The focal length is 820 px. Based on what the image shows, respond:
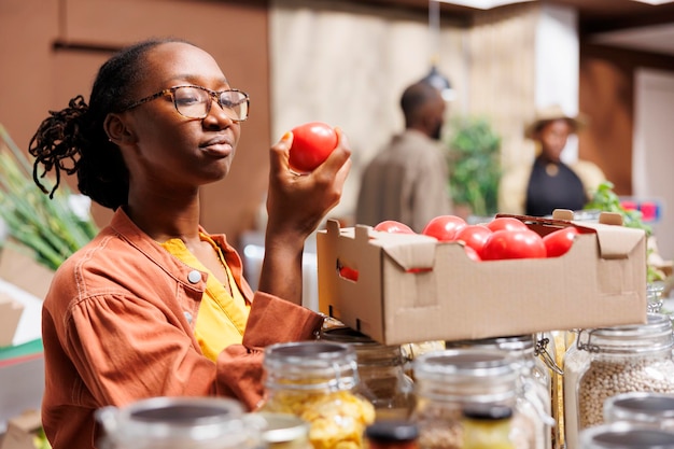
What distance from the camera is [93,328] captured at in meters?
1.10

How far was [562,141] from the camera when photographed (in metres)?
5.26

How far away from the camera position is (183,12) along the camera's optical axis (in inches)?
226

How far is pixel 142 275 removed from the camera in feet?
4.01

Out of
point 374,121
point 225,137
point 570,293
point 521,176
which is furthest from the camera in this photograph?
point 374,121

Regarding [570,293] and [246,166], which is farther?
[246,166]

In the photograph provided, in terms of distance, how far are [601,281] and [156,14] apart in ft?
16.6

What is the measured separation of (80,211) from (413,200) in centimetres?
166

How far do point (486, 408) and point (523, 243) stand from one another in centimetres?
30

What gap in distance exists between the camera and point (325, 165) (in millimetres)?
1128

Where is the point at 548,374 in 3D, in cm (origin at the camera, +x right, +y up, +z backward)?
(28, -20, -109)

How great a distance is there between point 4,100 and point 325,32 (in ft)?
8.73

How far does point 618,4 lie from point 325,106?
2704mm

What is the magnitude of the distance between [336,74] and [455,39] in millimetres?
1606

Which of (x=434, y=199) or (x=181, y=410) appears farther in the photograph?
(x=434, y=199)

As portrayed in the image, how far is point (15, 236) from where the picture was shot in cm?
260

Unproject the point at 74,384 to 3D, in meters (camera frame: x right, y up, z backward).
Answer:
(-0.40, -0.25, -1.27)

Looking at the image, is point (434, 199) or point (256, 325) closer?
point (256, 325)

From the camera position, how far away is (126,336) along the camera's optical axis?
108 centimetres

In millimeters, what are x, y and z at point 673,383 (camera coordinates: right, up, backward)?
(417, -198, -1020)

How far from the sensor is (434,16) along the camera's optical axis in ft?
24.4

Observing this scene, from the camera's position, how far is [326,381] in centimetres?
85

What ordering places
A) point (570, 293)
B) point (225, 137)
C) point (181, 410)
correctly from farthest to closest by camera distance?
point (225, 137) > point (570, 293) > point (181, 410)
